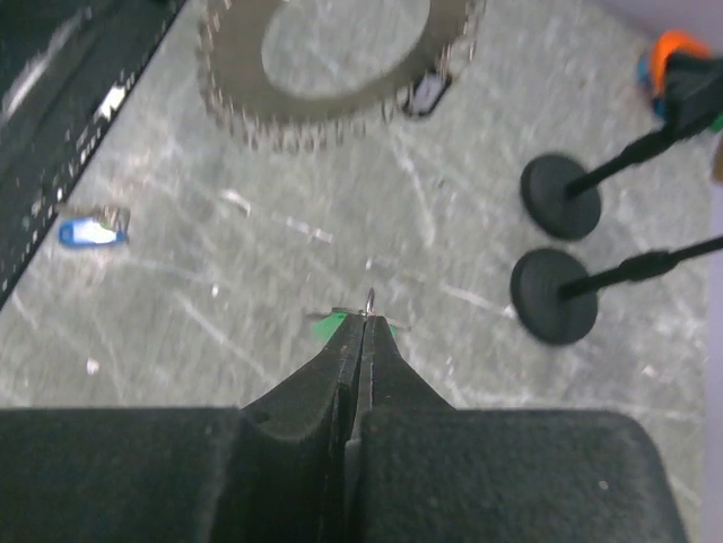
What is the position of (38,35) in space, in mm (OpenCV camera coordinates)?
(-274, -201, 425)

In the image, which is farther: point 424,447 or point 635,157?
point 635,157

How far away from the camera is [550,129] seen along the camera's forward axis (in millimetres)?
601

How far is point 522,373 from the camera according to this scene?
49.8 centimetres

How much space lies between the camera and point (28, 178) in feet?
1.302

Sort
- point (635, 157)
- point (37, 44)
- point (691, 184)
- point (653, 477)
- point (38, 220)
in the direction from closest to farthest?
point (653, 477) → point (38, 220) → point (37, 44) → point (635, 157) → point (691, 184)

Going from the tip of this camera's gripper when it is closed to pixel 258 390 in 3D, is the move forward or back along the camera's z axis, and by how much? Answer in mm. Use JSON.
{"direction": "forward", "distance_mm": 263}

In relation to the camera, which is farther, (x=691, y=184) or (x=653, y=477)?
(x=691, y=184)

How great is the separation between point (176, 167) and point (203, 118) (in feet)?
0.188

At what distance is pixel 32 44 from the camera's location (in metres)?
0.421

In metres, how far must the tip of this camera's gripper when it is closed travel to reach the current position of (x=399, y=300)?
0.328

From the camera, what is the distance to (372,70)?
0.534 meters

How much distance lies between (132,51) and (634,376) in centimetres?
61.8

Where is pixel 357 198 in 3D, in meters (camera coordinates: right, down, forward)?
(-0.003, -0.072, 0.489)

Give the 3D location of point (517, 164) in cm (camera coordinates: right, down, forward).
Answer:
(18.5, -12.6, 56.8)

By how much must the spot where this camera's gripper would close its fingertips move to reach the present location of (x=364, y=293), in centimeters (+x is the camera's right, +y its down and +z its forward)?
(0.2, 0.3, 31.6)

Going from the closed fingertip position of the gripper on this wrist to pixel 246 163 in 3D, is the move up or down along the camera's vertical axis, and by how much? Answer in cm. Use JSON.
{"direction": "up", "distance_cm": 11.8}

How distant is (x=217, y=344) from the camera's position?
412 mm

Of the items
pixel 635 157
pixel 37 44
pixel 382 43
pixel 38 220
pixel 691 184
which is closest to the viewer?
pixel 38 220

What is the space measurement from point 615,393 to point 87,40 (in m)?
0.631

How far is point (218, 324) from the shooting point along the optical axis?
41.6 cm

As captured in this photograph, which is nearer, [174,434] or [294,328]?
[174,434]

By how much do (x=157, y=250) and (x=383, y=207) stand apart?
21.3 centimetres

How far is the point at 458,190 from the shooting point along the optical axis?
1.741 ft

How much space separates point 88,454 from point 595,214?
2.020ft

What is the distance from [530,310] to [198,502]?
20.11 inches

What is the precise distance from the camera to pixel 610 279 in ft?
1.479
